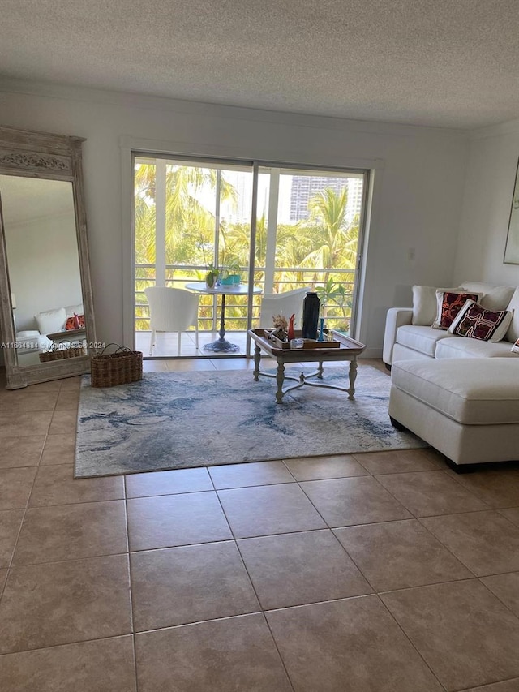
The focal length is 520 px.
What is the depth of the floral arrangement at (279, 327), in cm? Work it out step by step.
Opposite edges: (280, 314), (280, 340)
True size ≈ 20.3 cm
Size in pixels = 340 − 314 = 26 px
Distance = focal length × true size / size in pixels = 520 × 20.3 / 26 = 406.0 cm
